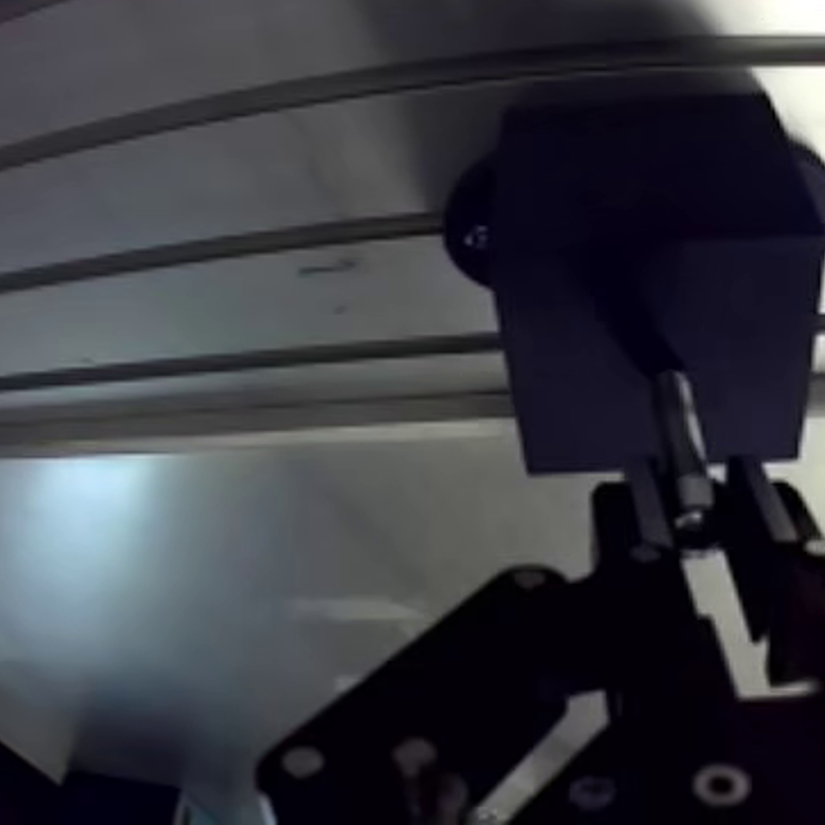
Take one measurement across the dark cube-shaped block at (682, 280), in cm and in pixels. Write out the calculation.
Physical span: about 7.4 cm
Opposite edges: (492, 292), (821, 272)
Span in pixels = sqrt((821 - 492)^2 + (292 - 272)^2) = 330 px
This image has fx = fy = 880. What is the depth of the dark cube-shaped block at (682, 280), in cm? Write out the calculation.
Distance = focal length * physical span / span in pixels = 880 * 7.4 / 330 = 19.7 cm
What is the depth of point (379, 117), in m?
0.237
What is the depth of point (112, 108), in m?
0.232
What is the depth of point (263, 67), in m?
0.224
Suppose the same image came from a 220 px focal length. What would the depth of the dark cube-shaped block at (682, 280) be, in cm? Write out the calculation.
Distance = focal length * physical span / span in pixels = 220 * 7.4 / 330 = 4.9 cm
